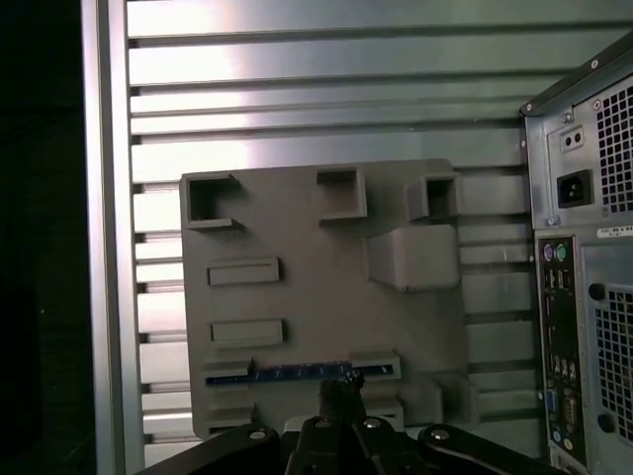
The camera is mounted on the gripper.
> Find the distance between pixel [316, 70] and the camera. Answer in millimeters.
317 mm
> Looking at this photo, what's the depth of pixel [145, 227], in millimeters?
312 mm
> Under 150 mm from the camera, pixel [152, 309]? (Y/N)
N
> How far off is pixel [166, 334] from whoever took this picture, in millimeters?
310 mm
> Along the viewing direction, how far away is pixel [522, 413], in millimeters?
312 mm
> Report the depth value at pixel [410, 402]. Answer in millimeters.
305 mm
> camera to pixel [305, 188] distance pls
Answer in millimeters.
308 mm
